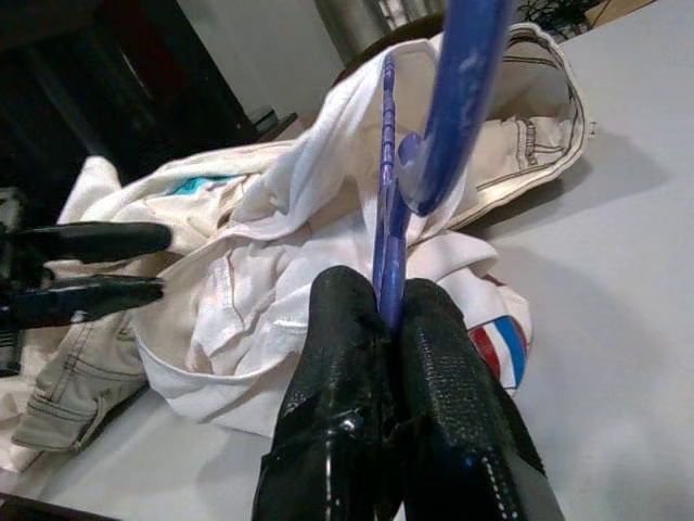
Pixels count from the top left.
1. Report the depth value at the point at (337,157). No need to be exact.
210mm.
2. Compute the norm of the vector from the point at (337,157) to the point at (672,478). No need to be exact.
180mm.
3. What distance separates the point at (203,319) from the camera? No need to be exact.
251mm.
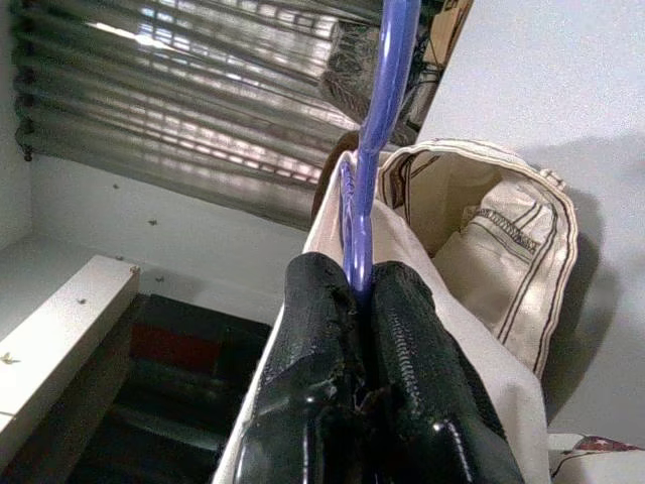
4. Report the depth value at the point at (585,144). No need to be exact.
249mm.
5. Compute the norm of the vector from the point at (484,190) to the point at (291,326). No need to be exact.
248mm.
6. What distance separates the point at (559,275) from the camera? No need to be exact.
202mm.
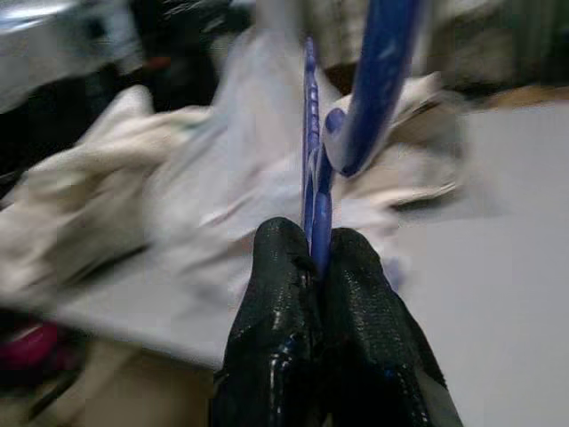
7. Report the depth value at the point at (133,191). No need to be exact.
449mm.
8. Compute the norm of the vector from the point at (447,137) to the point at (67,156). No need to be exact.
465mm.
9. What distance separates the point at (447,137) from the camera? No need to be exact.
437mm.
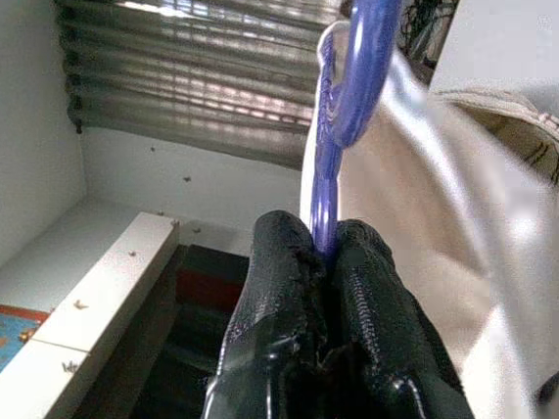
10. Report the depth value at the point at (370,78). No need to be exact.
60mm.
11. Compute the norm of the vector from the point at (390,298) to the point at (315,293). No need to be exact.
12mm.
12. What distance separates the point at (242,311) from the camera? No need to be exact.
65mm.
